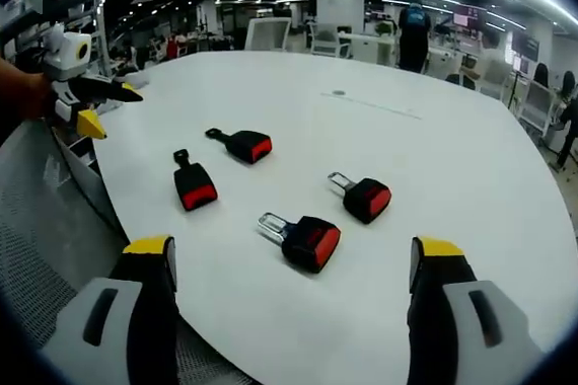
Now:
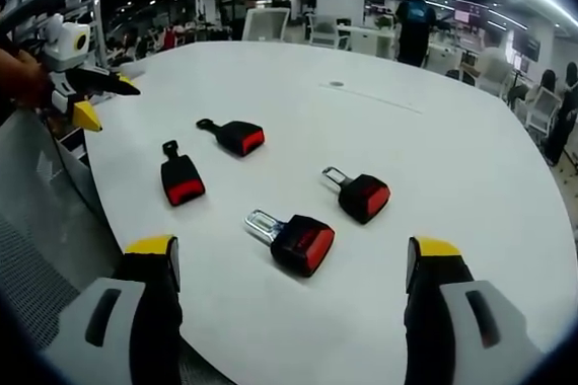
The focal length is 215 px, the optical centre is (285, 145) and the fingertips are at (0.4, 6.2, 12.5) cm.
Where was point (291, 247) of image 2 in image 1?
[301, 246]
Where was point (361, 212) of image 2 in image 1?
[364, 213]
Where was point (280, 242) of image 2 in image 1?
[290, 242]
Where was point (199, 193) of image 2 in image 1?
[212, 198]
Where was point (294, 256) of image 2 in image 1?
[304, 253]
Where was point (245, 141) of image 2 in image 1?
[254, 149]
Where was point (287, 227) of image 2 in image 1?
[296, 227]
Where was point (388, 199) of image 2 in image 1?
[390, 200]
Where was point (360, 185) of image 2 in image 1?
[363, 188]
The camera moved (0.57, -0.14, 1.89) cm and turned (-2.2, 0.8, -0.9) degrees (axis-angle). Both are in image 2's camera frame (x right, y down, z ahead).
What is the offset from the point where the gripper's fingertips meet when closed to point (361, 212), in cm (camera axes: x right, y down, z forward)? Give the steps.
Same point in image 1: (364, 213)
Lens distortion: small
Without the rotation = (364, 213) rotated by (2.2, -0.8, 0.9) degrees = (359, 205)
Disparity in y = 205 - 212 = -7 px, too small to triangulate
Depth by eye ≈ 21.5 cm
Right of the camera ≈ 8.2 cm
Down from the camera ≈ 7.2 cm
Offset = (right, down, depth) - fingertips = (8.2, 7.2, 21.5) - (0.4, 6.2, 12.5) = (7.8, 1.0, 9.0) cm
Would closing now pinch that exact spot? no
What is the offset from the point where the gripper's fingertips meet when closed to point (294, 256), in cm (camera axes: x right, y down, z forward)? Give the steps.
Same point in image 1: (304, 253)
Lens distortion: too large to triangulate
Depth by eye ≈ 16.8 cm
Right of the camera ≈ 0.7 cm
Down from the camera ≈ 9.6 cm
Offset = (right, down, depth) - fingertips = (0.7, 9.6, 16.8) - (0.4, 6.2, 12.5) = (0.3, 3.4, 4.3) cm
Would closing now pinch that exact spot? no
